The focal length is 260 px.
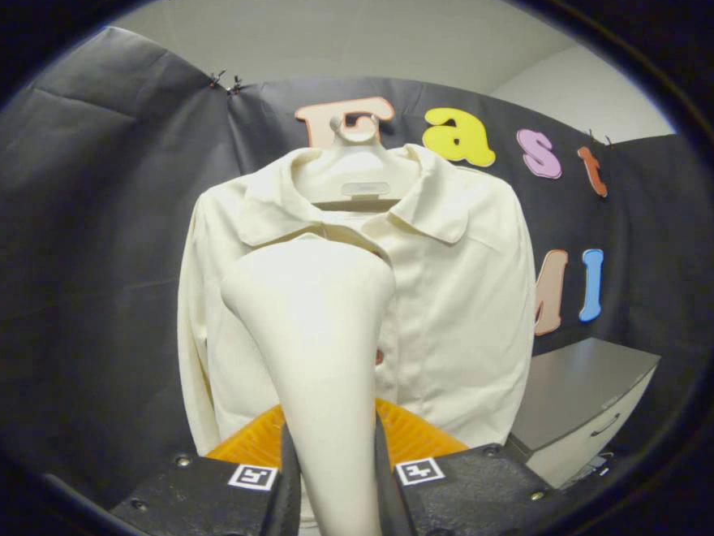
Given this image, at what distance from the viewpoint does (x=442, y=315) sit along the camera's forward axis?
0.238 meters

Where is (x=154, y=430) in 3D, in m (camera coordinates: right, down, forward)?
(-0.376, 0.348, 0.274)

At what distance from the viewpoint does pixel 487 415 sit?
22.8 cm

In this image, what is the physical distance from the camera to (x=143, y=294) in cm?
33.7

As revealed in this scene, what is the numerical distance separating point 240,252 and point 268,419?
0.182m

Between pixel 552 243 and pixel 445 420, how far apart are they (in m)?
0.742

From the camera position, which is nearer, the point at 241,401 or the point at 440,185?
the point at 241,401

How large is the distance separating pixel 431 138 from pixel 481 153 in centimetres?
16.5

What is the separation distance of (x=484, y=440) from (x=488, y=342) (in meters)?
0.156

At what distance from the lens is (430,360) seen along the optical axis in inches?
9.12

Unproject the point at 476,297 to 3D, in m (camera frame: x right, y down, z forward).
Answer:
(0.122, 0.033, 0.244)

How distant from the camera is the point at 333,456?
7.9 cm

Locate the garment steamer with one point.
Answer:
[315,347]

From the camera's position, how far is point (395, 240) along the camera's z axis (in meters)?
0.240

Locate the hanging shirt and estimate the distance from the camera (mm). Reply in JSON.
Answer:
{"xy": [453, 307], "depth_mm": 240}

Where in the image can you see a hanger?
[354,173]

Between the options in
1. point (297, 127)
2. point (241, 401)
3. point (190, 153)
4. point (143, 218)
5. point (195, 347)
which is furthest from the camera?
point (297, 127)

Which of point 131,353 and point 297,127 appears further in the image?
point 297,127

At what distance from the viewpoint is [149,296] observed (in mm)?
346

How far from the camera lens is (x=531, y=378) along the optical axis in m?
0.432
